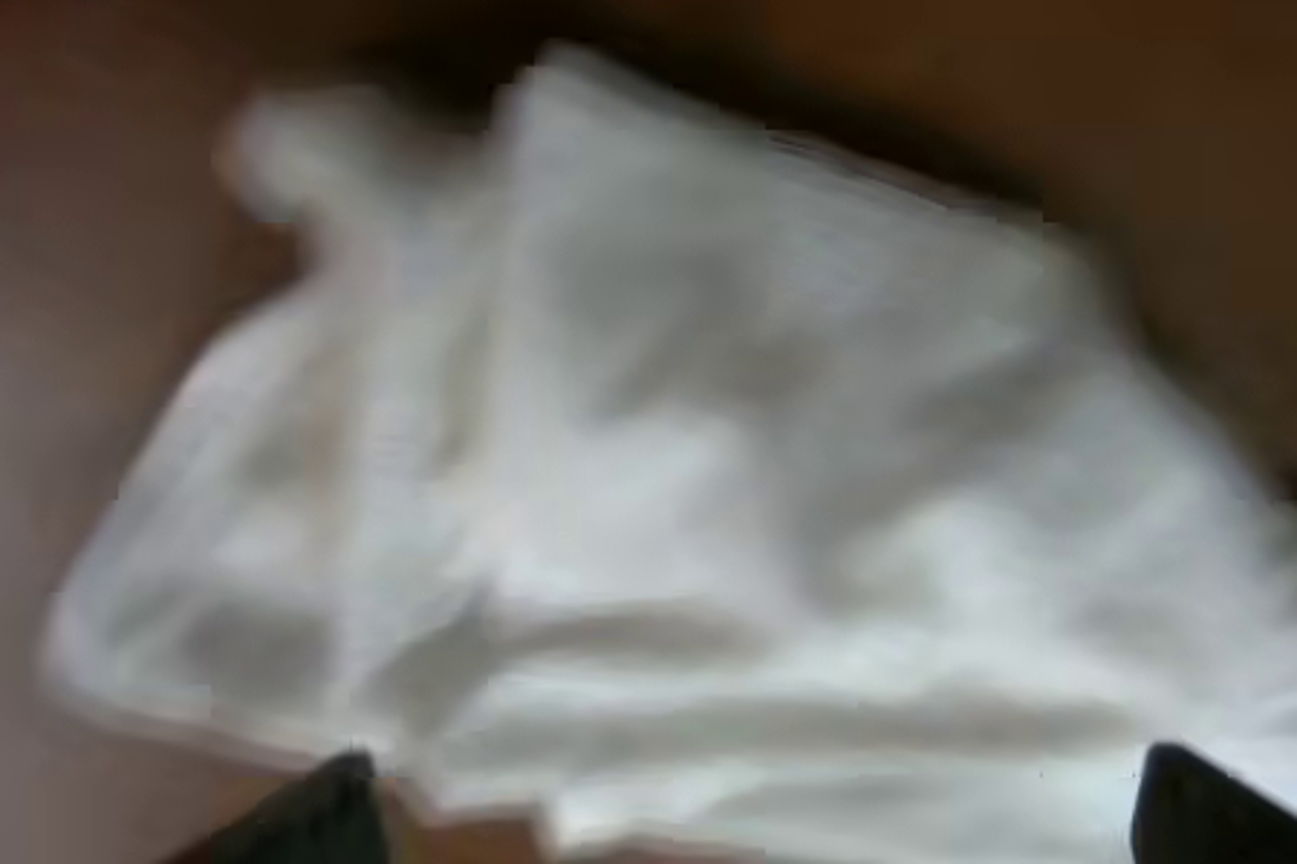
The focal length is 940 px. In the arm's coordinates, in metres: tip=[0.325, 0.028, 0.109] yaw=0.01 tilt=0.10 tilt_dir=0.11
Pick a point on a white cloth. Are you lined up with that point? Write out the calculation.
White cloth: at (691, 507)
Going straight down, the gripper lands at: (714, 382)
Offset right in the image ≈ -0.005 m
Offset up in the image ≈ -0.030 m
Image right, in the arm's axes = (cos(yaw), sin(yaw)) = (cos(0.01), sin(0.01)) = (1.000, 0.010)
Image up, in the arm's axes = (-sin(yaw), cos(yaw)) = (-0.010, 1.000)
Move = offset right × image right + offset up × image up = -0.005 × (1.000, 0.010) + (-0.030) × (-0.010, 1.000) = (-0.005, -0.030) m
Target = tip + move = (0.325, 0.028) + (-0.005, -0.030) = (0.320, -0.002) m
Length of the move = √((-0.005)² + (-0.030)²) = 0.030 m
Lined up (within 0.02 m)? 0.030 ≥ 0.02, so no
